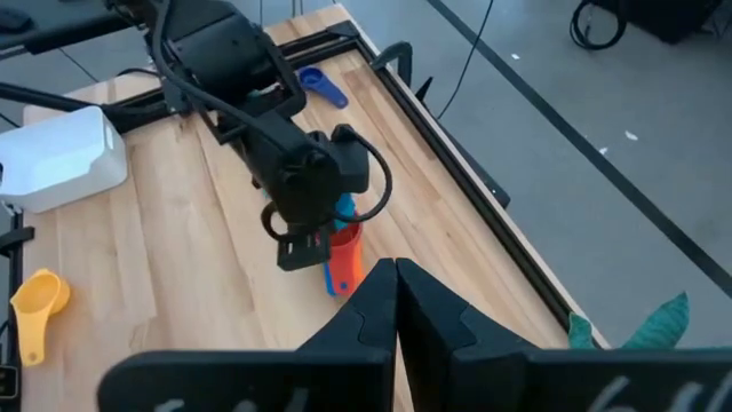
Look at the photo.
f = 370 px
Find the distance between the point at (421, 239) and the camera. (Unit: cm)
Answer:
60.1 cm
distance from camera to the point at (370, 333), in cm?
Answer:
6.3 cm
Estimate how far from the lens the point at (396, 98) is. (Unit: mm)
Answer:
757 mm
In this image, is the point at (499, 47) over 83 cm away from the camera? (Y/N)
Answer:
Y
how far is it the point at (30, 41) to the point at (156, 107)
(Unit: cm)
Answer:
39.4 cm
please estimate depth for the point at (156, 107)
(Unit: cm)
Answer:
75.9 cm
